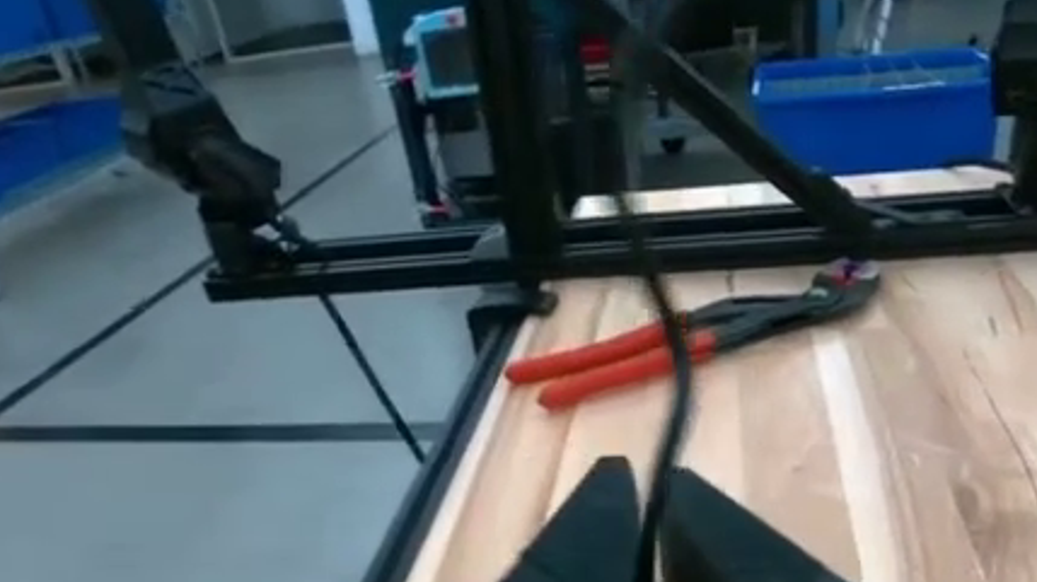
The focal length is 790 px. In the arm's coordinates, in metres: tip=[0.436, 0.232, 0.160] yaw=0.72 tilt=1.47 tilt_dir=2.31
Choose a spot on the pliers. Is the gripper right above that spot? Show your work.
Pliers: at (622, 361)
Where the gripper would land: below the picture
Gap right in the picture ≈ -0.006 m
Gap up in the picture ≈ 0.322 m
Picture right, in the arm's axes = (cos(yaw), sin(yaw)) = (cos(0.72), sin(0.72)) = (0.752, 0.659)
Picture up, in the arm's axes = (-sin(yaw), cos(yaw)) = (-0.659, 0.752)
Move = gap right × picture right + gap up × picture up = -0.006 × (0.752, 0.659) + 0.322 × (-0.659, 0.752) = (-0.217, 0.238) m
Target = tip + move = (0.436, 0.232) + (-0.217, 0.238) = (0.219, 0.470) m
Distance to move = √((-0.217)² + 0.238²) = 0.322 m
Lined up (within 0.02 m)? 0.322 ≥ 0.02, so no
